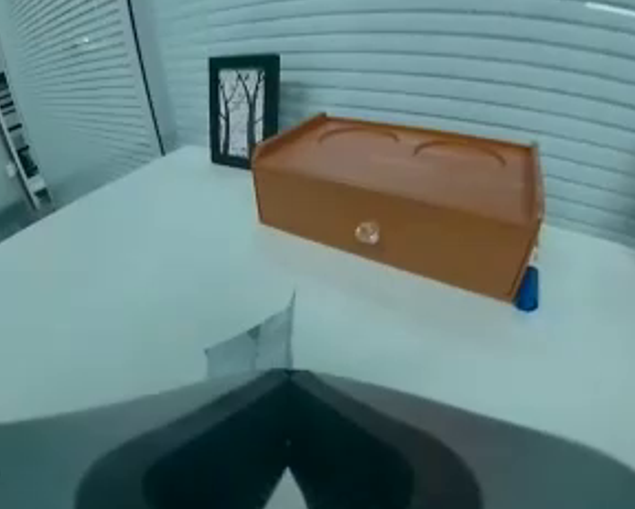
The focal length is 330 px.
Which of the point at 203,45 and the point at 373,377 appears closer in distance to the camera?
the point at 373,377

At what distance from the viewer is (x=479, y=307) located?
243 mm

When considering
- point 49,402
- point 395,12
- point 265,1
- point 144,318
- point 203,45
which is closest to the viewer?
point 49,402

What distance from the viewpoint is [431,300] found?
0.252 m

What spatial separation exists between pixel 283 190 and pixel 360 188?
77mm

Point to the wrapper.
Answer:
(250,347)

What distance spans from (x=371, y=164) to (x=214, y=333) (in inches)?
7.49

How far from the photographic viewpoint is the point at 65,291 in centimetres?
26.7

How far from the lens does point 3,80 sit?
1.454 m

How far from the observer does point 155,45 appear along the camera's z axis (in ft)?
1.543

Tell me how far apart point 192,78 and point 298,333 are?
459 millimetres

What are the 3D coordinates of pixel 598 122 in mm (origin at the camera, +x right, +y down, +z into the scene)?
(264, -113, 244)

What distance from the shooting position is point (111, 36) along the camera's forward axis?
0.504 meters

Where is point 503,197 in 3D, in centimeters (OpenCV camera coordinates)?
(14.1, -4.0, 23.2)

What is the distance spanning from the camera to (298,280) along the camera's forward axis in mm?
277

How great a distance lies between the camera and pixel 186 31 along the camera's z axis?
419mm

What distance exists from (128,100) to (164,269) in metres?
0.504

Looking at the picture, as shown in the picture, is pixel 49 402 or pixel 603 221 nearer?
pixel 49 402
